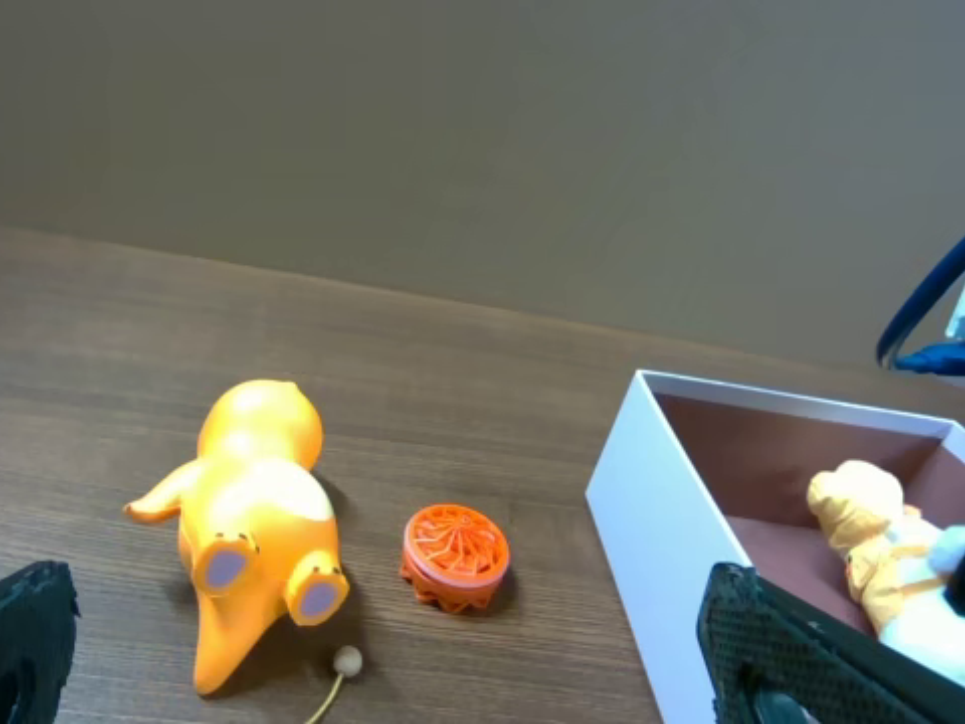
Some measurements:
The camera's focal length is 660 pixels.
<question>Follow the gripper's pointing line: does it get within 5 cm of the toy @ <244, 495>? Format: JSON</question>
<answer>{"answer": false}</answer>
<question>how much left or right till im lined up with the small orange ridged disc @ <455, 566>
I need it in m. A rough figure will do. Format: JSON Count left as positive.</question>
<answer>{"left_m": -0.03}</answer>
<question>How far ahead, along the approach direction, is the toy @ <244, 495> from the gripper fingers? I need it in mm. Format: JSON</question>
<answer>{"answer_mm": 133}</answer>
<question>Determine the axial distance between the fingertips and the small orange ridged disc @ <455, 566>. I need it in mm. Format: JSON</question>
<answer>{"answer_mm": 162}</answer>
